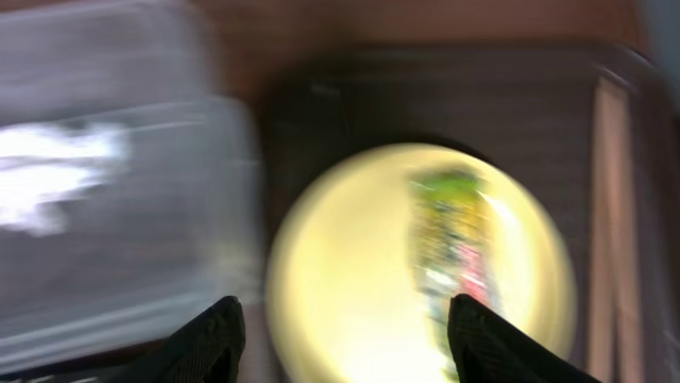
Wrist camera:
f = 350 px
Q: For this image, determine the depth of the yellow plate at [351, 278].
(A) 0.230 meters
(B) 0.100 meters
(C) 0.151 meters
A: (A)
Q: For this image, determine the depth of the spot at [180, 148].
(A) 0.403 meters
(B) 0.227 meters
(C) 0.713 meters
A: (B)
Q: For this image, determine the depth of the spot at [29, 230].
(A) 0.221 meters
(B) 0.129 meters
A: (A)
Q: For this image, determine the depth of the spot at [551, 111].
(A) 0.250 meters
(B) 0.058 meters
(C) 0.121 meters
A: (A)
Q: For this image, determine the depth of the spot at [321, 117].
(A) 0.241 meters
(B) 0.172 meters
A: (A)
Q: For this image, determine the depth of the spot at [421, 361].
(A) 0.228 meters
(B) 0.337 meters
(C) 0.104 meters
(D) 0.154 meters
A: (A)
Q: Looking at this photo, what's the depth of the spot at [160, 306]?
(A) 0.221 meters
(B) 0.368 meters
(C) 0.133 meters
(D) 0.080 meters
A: (A)
